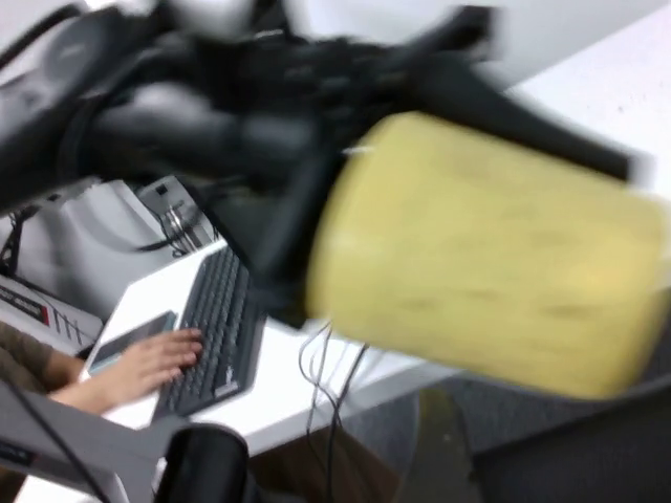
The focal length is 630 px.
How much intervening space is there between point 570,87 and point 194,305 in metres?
0.701

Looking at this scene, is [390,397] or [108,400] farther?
[108,400]

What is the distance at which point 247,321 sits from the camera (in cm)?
89.5

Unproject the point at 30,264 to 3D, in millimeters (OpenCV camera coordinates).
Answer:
(-913, 13, 1966)

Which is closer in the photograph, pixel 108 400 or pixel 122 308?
pixel 108 400

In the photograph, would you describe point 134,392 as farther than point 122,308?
No

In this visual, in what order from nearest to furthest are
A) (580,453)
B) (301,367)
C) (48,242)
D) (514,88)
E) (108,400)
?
(580,453) → (301,367) → (108,400) → (514,88) → (48,242)

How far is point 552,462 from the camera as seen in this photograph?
630 millimetres

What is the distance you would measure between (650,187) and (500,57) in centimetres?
61.3

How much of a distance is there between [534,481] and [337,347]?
266mm

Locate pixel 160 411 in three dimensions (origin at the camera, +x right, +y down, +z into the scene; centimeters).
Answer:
(-22.1, 20.1, 84.4)

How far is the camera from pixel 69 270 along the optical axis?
1967mm

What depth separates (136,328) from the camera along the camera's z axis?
43.70 inches

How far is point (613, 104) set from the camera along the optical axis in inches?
35.89

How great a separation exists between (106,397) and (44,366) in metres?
0.329

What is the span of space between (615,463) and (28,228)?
5.742ft

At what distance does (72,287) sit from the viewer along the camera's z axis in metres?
2.008

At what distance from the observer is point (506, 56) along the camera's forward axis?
1250mm

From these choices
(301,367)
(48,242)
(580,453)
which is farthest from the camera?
(48,242)

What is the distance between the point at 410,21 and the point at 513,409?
0.884 metres

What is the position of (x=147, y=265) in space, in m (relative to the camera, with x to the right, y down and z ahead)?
(-0.545, 0.016, 1.918)

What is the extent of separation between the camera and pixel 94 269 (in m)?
1.952

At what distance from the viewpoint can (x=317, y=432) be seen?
0.095 m
